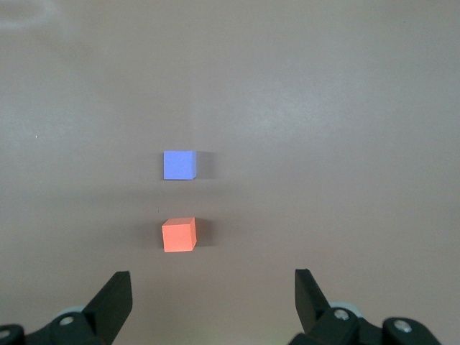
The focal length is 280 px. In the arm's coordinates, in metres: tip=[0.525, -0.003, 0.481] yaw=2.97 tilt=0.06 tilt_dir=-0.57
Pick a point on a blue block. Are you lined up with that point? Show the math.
Blue block: pixel (180, 162)
Going straight down, the gripper lands at: (237, 180)
Offset right in the image: about -0.118 m
Offset up in the image: about 0.045 m
Image right, in the arm's axes = (cos(yaw), sin(yaw)) = (cos(2.97), sin(2.97)) = (-0.985, 0.171)
Image up, in the arm's axes = (-sin(yaw), cos(yaw)) = (-0.171, -0.985)
Move = offset right * image right + offset up * image up = -0.118 * (-0.985, 0.171) + 0.045 * (-0.171, -0.985) = (0.109, -0.065) m
Goal = tip + move = (0.525, -0.003) + (0.109, -0.065) = (0.634, -0.068) m
Distance to move = sqrt(0.109^2 + (-0.065)^2) = 0.127 m
Lined up (within 0.02 m)? 0.127 >= 0.02, so no
